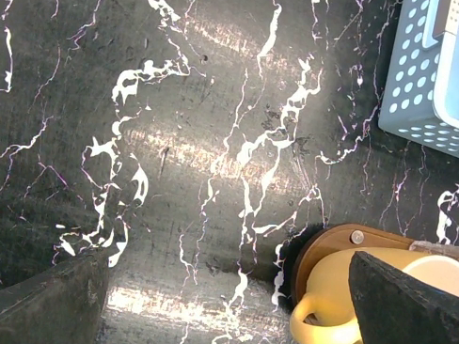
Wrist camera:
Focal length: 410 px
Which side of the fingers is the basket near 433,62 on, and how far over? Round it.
right 15 centimeters
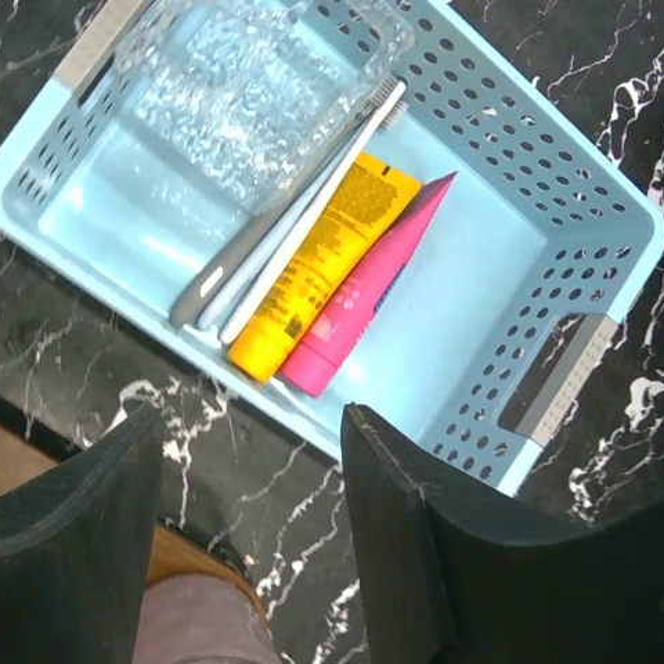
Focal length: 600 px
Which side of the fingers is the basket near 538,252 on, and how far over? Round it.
right 20 centimeters
